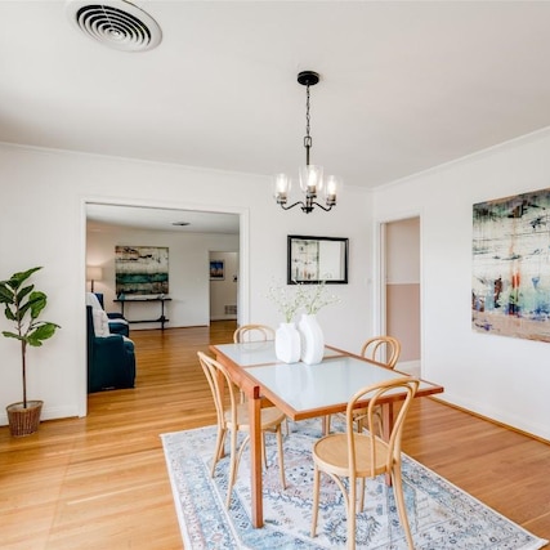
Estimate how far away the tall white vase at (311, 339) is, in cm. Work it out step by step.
Endpoints: (309, 314), (314, 364)
True size: about 32.5 cm
Apparent size = sqrt((314 - 309)^2 + (364 - 314)^2) = 50 px
Focal length: about 380 px
Depth = focal length * true size / apparent size = 380 * 32.5 / 50 = 247.0 cm
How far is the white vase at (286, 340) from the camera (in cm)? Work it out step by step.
Endpoints: (288, 322), (288, 363)
True size: about 26.5 cm
Apparent size = 363 - 322 = 41 px
Depth = focal length * true size / apparent size = 380 * 26.5 / 41 = 245.6 cm
